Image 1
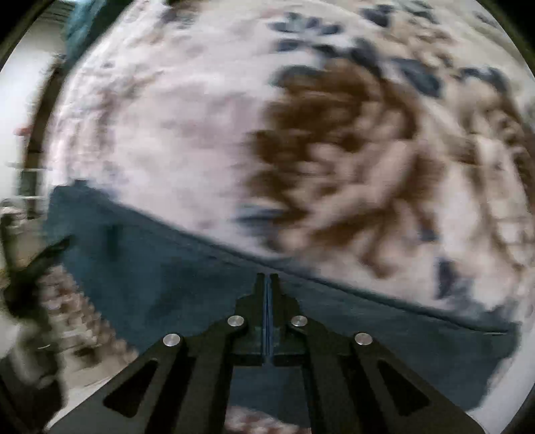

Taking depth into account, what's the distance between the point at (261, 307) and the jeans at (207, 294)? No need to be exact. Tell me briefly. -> I'd say 8 centimeters.
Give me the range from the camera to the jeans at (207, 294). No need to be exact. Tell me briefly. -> 16 centimeters, roughly.
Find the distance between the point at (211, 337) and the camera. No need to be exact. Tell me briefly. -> Looks like 7 centimeters.
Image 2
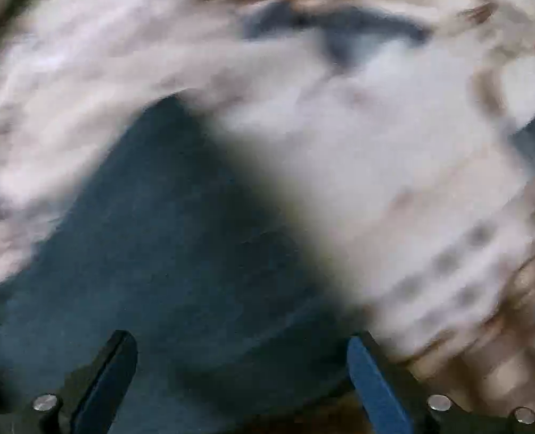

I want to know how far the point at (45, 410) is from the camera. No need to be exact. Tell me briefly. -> Roughly 6 centimeters.
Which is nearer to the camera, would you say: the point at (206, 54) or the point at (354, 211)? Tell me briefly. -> Looks like the point at (354, 211).
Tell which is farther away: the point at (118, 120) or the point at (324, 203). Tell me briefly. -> The more distant is the point at (118, 120).
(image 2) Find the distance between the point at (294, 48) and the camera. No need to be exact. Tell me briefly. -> Approximately 15 centimeters.
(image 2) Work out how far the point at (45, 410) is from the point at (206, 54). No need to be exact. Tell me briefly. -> That's roughly 18 centimeters.
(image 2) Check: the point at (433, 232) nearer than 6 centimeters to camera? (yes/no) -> no
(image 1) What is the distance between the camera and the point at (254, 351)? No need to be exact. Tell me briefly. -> 7 centimeters, roughly.
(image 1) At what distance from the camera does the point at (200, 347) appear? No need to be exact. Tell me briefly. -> 6 centimeters.
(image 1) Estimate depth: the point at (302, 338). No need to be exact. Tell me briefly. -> Around 7 centimeters.
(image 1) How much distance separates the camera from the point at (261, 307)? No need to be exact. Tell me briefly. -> 9 centimeters, roughly.
